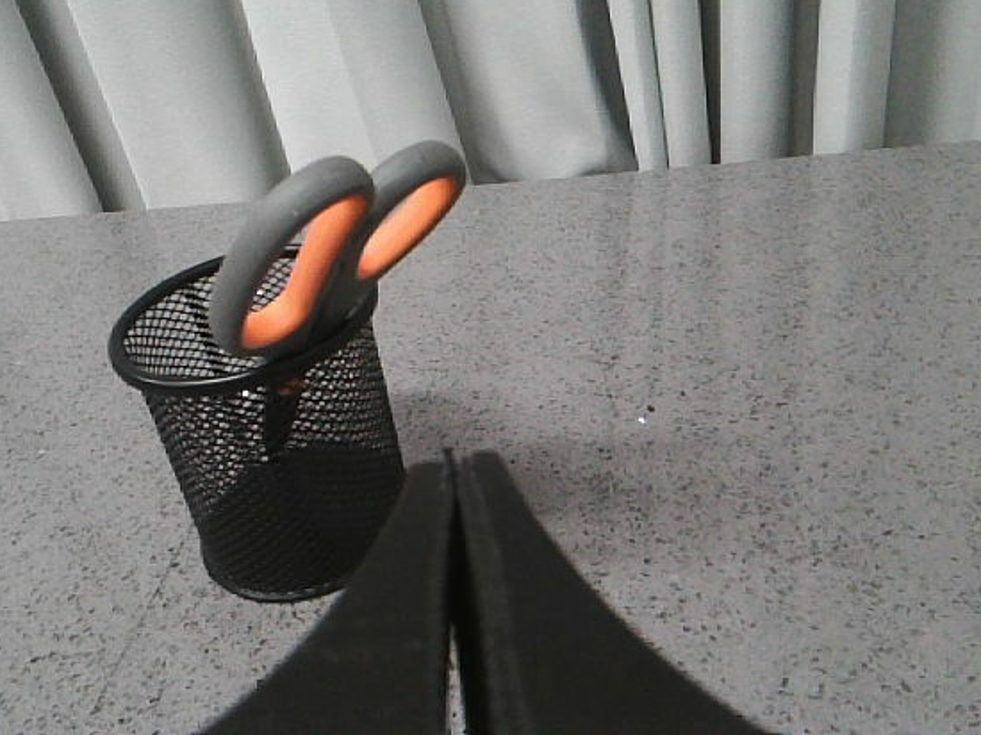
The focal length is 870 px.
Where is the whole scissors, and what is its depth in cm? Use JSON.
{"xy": [366, 218], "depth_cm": 22.6}
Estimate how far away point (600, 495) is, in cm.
32.5
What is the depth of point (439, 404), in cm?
38.8
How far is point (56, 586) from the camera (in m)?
0.324
